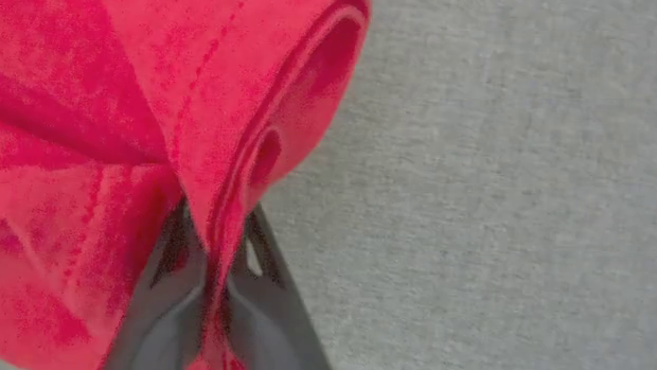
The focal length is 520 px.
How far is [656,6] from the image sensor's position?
0.175 m

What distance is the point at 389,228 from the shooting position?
0.546ft

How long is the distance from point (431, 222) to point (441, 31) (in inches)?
2.24

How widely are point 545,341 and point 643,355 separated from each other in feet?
0.116

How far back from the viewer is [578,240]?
182mm

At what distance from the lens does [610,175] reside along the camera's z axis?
181mm

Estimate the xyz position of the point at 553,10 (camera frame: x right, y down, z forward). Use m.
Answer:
(0.066, -0.053, 0.168)

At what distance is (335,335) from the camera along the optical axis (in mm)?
169

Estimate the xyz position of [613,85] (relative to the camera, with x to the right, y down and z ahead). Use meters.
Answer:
(0.085, -0.031, 0.176)

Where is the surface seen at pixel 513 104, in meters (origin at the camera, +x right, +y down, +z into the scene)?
(0.054, -0.025, 0.169)

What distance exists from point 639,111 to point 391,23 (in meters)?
0.083

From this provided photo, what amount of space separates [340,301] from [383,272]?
0.051 ft

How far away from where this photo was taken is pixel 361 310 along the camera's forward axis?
0.555 feet

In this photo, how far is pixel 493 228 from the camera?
175mm

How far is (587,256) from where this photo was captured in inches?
7.22

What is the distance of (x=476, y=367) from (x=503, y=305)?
0.021 metres

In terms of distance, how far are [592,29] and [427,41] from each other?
0.168 ft

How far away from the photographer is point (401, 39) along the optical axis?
157 mm
